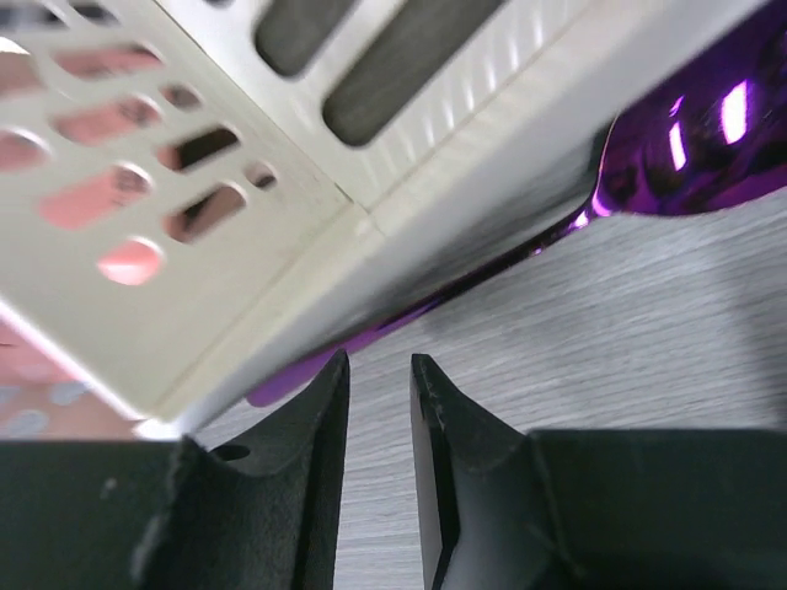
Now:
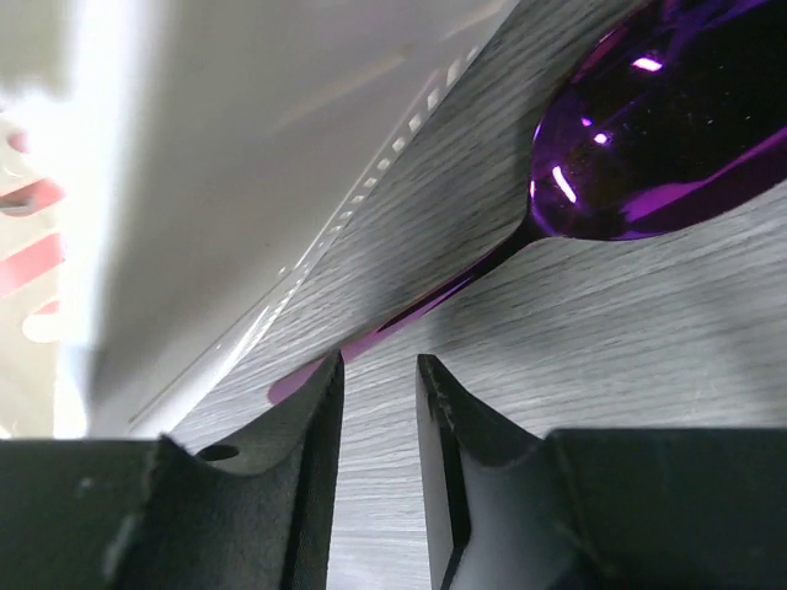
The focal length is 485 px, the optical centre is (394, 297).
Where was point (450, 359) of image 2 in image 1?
[472, 343]
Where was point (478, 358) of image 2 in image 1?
[502, 340]
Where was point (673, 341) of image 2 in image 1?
[695, 316]
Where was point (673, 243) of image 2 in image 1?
[711, 225]
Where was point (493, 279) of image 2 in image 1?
[535, 259]
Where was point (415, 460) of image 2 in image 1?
[407, 455]
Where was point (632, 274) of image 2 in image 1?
[670, 253]
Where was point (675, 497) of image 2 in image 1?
on the gripper
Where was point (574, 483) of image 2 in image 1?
on the gripper
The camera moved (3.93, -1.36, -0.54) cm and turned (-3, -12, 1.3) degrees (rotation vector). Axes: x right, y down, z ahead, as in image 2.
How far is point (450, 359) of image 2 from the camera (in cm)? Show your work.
In image 1: (472, 343)
Lens distortion: small
Corrected for the turn = (472, 343) rotated by (3, 12, -1.3) degrees = (582, 316)
Parallax in x = 582 - 450 = 132 px
Pixels from centre = 582 - 394 = 188 px
Depth = (focal length * move right - pixels from centre * move ahead) / parallax = (485 * 3.93 - 188 * (-0.54)) / 132 = (1906.05 - (-101.52)) / 132 = 2007.57 / 132 = 15.2 cm
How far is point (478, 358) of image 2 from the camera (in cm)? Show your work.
In image 1: (502, 340)
Lens distortion: small
Corrected for the turn = (502, 340) rotated by (3, 12, -1.3) degrees = (616, 313)
Parallax in x = 616 - 478 = 138 px
Pixels from centre = 616 - 394 = 222 px
Depth = (focal length * move right - pixels from centre * move ahead) / parallax = (485 * 3.93 - 222 * (-0.54)) / 138 = (1906.05 - (-119.88)) / 138 = 2025.93 / 138 = 14.7 cm
